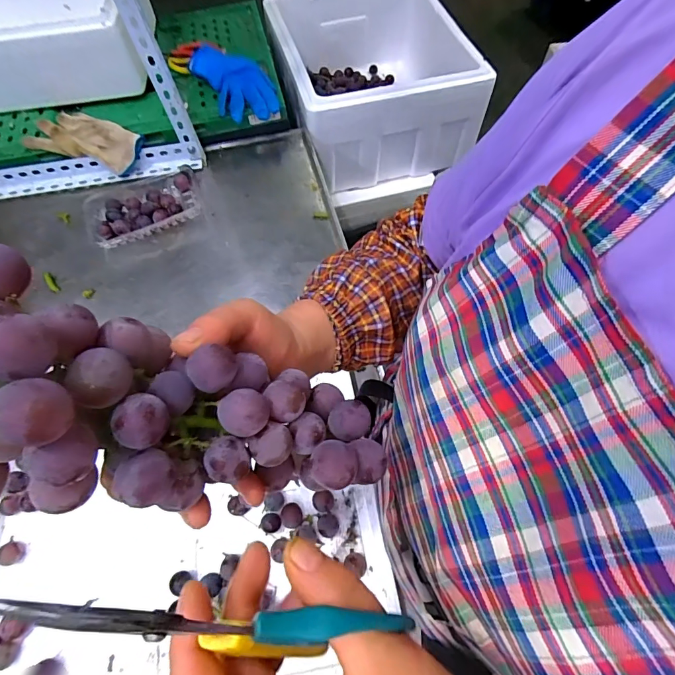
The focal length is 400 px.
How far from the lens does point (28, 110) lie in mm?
735

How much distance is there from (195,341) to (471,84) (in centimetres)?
76.9

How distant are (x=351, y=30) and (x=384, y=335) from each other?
0.94 m

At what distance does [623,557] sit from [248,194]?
68.8 centimetres

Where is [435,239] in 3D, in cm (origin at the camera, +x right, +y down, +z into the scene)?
(7.9, -7.9, 32.4)

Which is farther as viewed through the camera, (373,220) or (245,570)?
(373,220)

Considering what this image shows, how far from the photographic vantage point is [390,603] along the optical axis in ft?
1.26

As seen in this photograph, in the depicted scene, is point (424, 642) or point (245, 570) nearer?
point (245, 570)

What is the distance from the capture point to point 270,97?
2.283 ft

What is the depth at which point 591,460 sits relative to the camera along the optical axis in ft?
0.57

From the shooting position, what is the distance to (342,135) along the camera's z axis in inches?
30.07

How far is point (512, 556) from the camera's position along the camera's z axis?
0.19 meters

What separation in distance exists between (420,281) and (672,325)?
20.6 cm

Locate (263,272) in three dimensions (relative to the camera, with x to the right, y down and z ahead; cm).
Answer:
(-11.3, -10.0, 61.5)

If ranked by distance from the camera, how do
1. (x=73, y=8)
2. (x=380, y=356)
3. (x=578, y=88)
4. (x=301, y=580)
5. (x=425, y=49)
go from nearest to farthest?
(x=301, y=580) < (x=578, y=88) < (x=380, y=356) < (x=73, y=8) < (x=425, y=49)

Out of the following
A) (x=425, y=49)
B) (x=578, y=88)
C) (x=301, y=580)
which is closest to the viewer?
(x=301, y=580)

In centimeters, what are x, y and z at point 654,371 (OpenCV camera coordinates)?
(11.7, 1.3, 14.9)

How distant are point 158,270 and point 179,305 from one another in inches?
3.27

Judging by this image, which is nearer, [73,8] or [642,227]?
[642,227]

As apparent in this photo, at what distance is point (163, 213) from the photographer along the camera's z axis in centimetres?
64.6

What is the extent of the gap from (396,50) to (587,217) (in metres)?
1.04

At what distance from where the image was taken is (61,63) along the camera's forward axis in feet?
2.24

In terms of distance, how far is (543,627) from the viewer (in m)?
0.18
